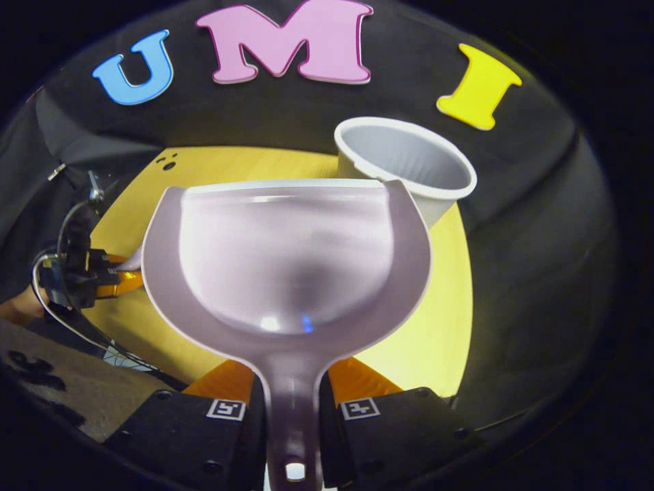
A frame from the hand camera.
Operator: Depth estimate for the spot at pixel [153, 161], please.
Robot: around 636 mm
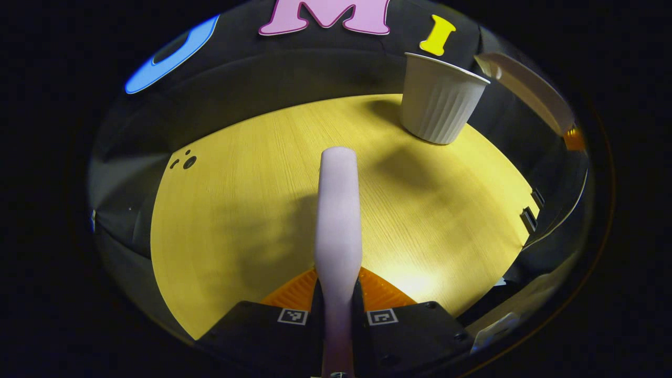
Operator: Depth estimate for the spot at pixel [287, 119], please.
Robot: around 389 mm
